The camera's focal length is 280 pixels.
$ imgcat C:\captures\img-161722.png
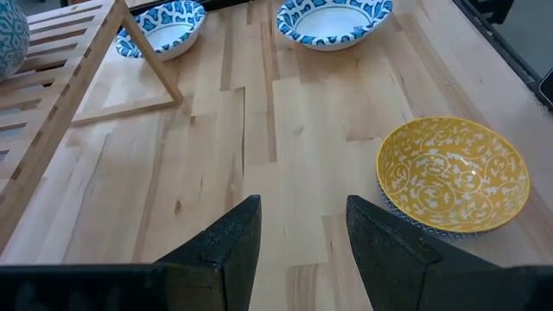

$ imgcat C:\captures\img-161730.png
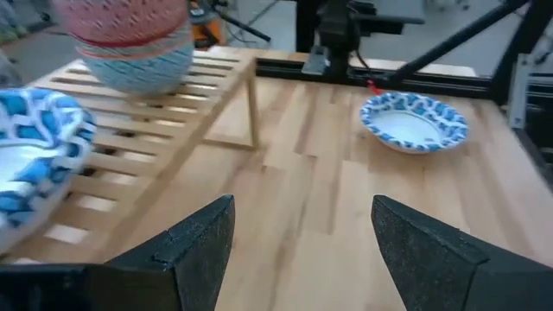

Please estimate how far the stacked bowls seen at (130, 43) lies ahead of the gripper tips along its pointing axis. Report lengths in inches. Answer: Roughly 7.1 in
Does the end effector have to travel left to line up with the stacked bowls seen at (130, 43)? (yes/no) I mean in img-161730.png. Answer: Yes
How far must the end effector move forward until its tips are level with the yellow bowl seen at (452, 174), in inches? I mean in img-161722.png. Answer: Roughly 6.7 in
